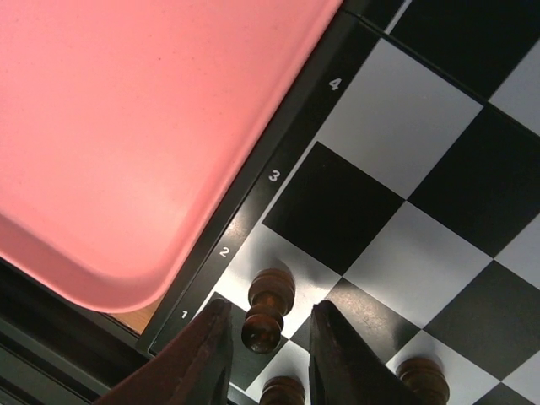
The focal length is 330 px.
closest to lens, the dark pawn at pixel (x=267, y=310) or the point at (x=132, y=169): dark pawn at pixel (x=267, y=310)
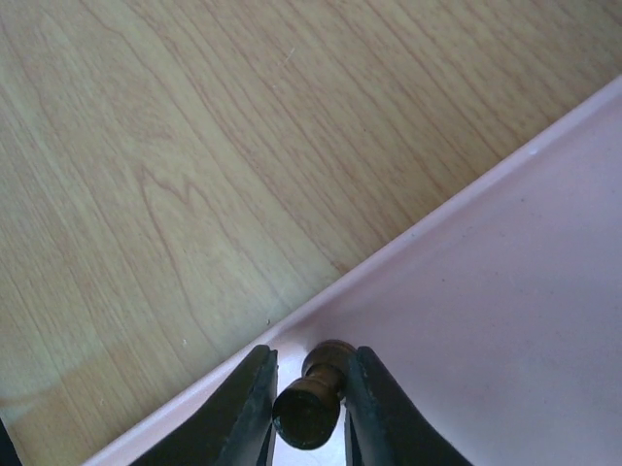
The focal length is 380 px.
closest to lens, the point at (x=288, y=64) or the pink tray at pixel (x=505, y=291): pink tray at pixel (x=505, y=291)
